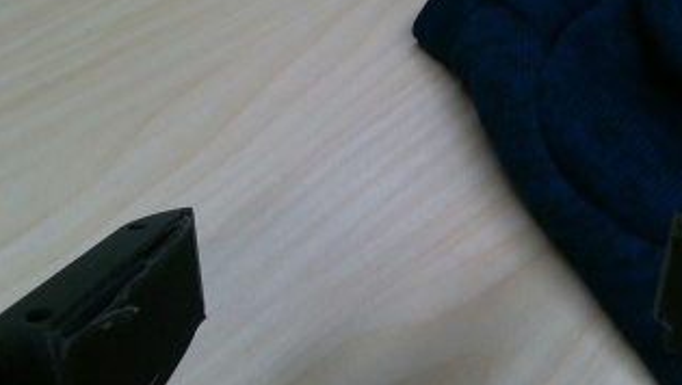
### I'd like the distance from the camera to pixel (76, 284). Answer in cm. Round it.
~7 centimetres

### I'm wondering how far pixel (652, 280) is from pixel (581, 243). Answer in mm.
~22 millimetres

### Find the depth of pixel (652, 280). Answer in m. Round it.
~0.13 metres

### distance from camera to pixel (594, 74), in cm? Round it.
~15 centimetres

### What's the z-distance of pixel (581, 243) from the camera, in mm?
~137 millimetres

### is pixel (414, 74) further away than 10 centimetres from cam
yes

